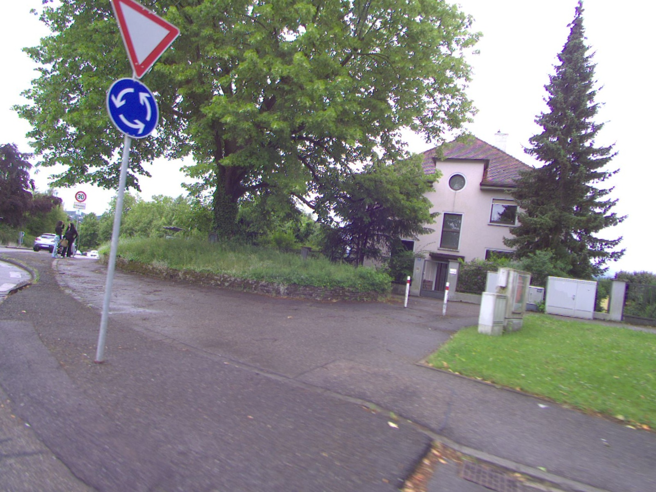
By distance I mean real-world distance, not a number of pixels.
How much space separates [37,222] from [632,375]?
69.7 meters

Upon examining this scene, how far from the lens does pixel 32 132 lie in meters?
13.6

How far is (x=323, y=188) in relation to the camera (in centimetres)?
1930

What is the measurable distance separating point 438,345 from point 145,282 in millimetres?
8942

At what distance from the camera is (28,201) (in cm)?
4837

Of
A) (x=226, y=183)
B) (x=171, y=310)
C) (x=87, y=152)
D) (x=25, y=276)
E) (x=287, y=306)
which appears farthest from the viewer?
(x=226, y=183)

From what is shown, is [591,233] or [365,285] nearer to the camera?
[365,285]

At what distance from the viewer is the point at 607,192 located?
19691 mm

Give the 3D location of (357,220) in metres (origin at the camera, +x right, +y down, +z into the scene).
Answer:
(1.44, -1.21, 20.27)

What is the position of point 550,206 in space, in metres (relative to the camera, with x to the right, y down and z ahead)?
(10.73, -1.85, 19.93)

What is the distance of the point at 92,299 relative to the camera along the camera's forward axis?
849 centimetres

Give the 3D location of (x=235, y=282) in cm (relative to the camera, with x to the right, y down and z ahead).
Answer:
(-280, 106, 1218)

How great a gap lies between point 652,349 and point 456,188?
17.9 meters

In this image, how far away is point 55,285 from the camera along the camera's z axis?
1010cm

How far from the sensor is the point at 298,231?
2816cm

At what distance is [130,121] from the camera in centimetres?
428

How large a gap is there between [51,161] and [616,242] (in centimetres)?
2341

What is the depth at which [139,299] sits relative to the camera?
9215 mm

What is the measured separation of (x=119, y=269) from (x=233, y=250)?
175 inches

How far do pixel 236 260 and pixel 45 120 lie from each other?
26.0 ft

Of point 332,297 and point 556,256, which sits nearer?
point 332,297

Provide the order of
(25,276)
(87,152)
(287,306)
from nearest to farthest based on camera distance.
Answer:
(287,306), (25,276), (87,152)

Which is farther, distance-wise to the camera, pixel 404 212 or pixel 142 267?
pixel 404 212
